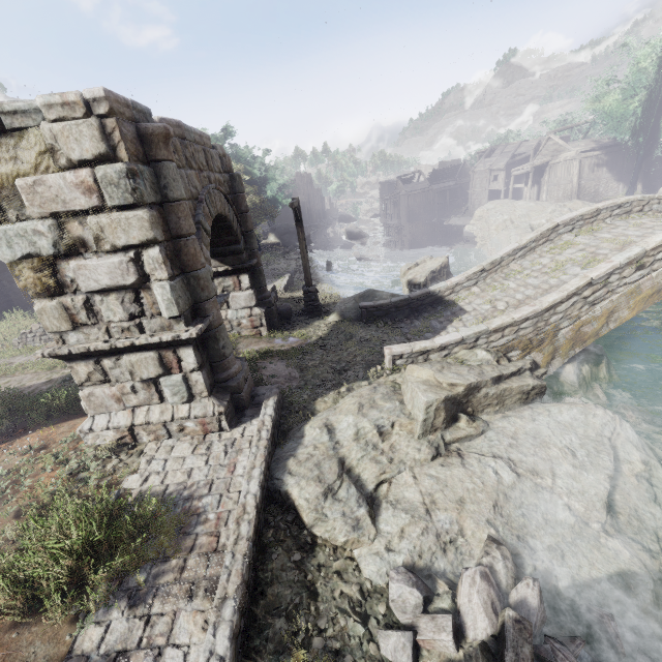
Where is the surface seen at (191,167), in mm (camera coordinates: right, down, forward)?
(-3179, -3746, 7562)

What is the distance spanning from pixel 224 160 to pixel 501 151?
53.5 m

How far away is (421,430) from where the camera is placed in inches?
271

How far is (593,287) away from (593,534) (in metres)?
6.04

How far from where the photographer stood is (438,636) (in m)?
4.00

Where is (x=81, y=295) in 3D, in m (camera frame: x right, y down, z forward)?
(-4.43, -0.63, 5.87)

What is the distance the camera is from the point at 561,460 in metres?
6.65

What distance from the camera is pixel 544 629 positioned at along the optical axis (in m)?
4.38

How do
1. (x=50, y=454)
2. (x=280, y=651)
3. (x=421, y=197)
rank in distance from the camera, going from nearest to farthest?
1. (x=280, y=651)
2. (x=50, y=454)
3. (x=421, y=197)

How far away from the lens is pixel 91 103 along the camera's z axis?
471 cm

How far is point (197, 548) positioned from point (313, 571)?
5.56ft

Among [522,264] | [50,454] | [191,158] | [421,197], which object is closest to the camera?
[50,454]

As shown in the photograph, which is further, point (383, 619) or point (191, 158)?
point (191, 158)

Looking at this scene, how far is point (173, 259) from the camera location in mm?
6039

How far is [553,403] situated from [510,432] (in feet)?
5.47

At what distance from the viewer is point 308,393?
879 cm

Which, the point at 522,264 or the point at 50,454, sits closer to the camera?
the point at 50,454

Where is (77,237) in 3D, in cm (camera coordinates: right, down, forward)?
(-420, -155, 547)

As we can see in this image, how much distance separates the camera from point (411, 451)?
6.69 metres

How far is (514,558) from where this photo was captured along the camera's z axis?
5133 millimetres

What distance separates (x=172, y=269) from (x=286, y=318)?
8008mm

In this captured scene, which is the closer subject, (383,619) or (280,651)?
(280,651)

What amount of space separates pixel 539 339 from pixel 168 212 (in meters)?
9.61
